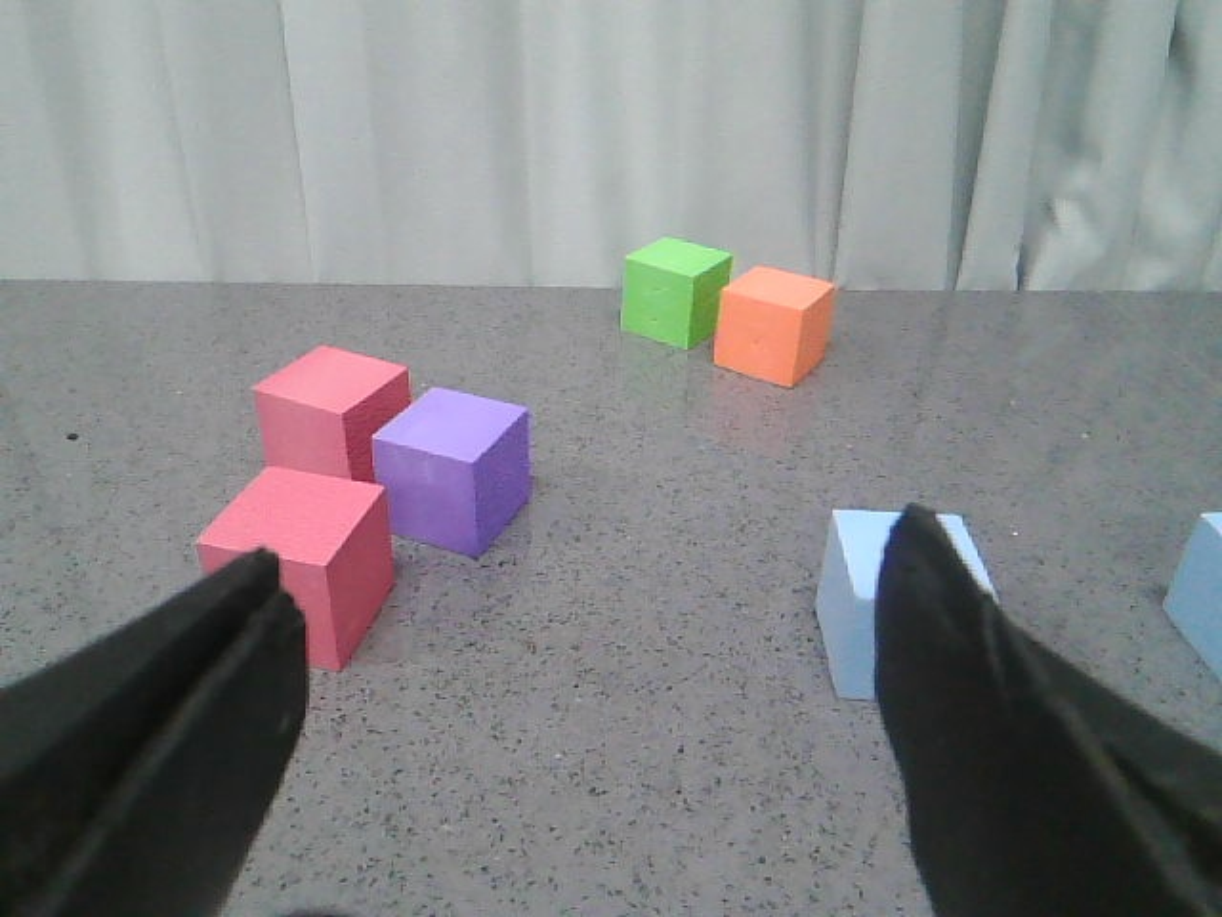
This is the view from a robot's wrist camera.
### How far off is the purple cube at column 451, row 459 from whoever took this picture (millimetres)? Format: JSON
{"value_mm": 458}

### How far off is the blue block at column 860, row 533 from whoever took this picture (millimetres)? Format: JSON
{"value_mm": 417}

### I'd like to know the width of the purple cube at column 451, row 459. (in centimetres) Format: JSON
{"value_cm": 9.0}

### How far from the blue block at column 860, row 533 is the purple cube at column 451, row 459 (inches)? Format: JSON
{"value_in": 7.7}

